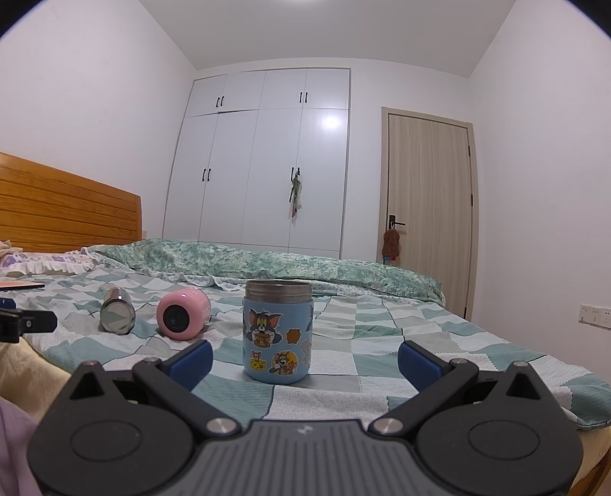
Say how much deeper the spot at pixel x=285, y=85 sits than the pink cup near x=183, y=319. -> 1.94 m
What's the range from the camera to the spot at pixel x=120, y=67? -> 1.41 m
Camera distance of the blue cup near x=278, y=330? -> 0.29 m
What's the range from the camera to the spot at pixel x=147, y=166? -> 2.13 m
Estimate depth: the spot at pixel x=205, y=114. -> 2.46 m
